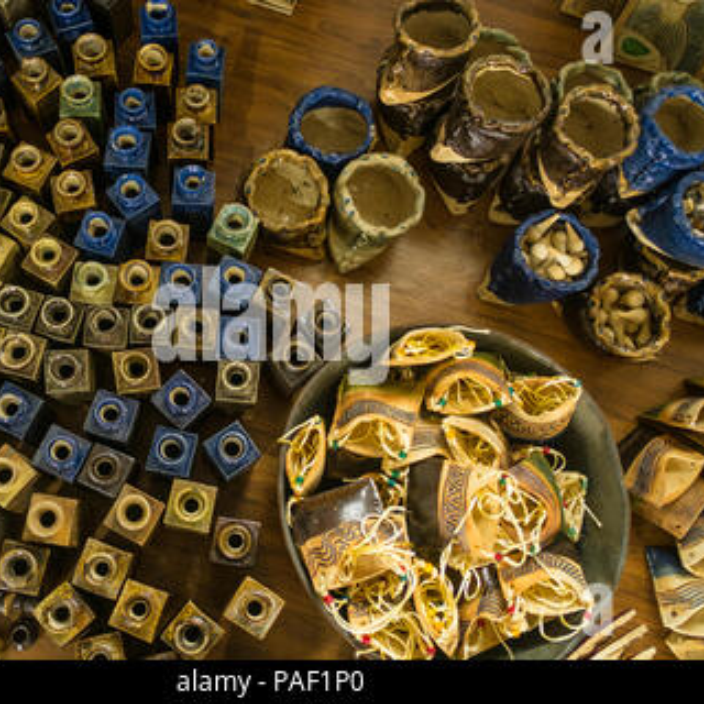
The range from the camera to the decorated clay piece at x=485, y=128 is 96 centimetres.
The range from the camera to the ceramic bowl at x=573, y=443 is 93 centimetres.
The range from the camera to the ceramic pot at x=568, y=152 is 95 centimetres.
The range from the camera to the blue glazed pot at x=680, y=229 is 96 centimetres.
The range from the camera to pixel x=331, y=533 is 86 centimetres.
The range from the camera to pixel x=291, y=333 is 98 centimetres.
